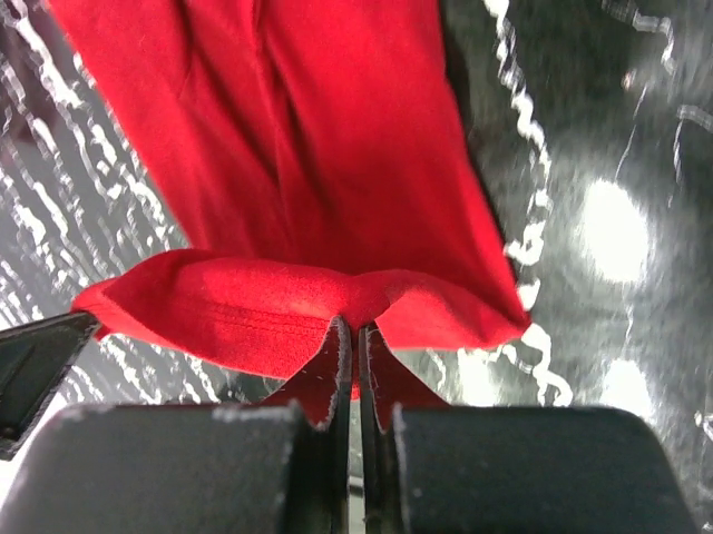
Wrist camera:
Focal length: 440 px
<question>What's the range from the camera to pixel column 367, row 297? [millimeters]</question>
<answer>154</answer>
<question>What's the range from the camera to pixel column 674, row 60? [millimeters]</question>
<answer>169</answer>
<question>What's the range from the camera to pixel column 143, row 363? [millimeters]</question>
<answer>497</answer>
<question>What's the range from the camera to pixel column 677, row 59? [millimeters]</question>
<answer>168</answer>
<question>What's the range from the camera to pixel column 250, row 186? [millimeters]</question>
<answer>280</answer>
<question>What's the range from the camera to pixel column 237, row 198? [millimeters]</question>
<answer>290</answer>
